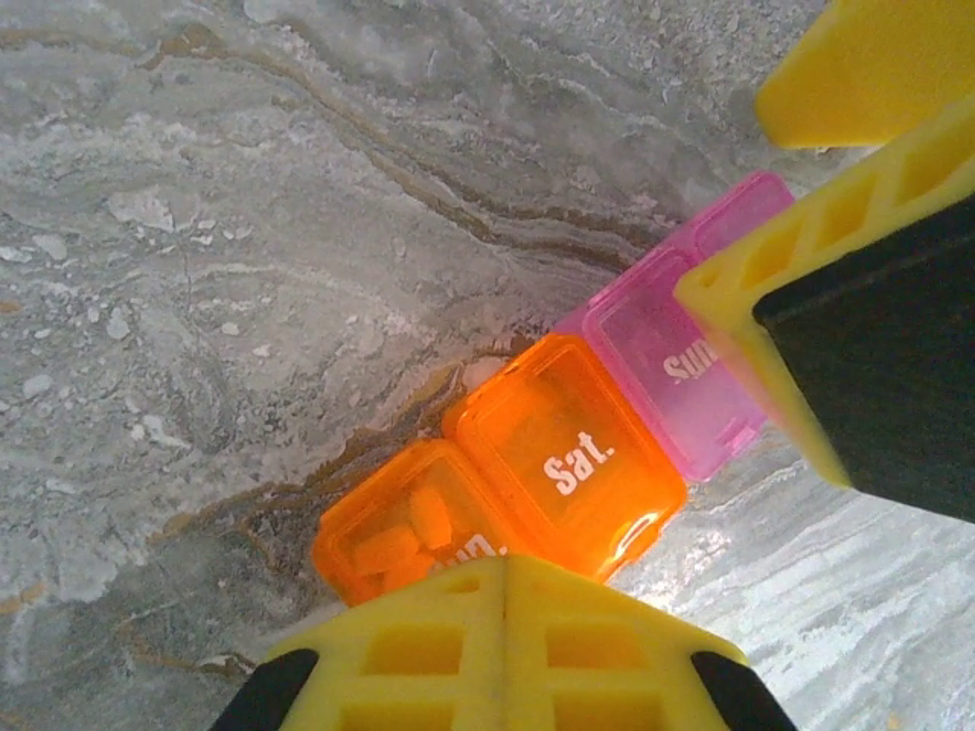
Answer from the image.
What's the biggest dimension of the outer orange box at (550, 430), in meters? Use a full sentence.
A ruler laid along the outer orange box at (550, 430) would read about 0.041 meters.
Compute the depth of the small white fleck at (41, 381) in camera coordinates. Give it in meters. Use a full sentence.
The camera is separated from the small white fleck at (41, 381) by 0.100 meters.
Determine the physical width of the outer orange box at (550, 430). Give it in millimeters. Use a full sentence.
The width across the outer orange box at (550, 430) works out to 29 millimeters.
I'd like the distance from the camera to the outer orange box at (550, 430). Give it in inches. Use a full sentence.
The depth of the outer orange box at (550, 430) is 4.0 inches.
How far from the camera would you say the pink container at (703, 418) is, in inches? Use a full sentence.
From the viewpoint of this photo, the pink container at (703, 418) is 4.3 inches away.
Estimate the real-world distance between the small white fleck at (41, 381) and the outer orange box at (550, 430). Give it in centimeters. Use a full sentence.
Going straight from the small white fleck at (41, 381) to the outer orange box at (550, 430) covers 8.6 centimeters.
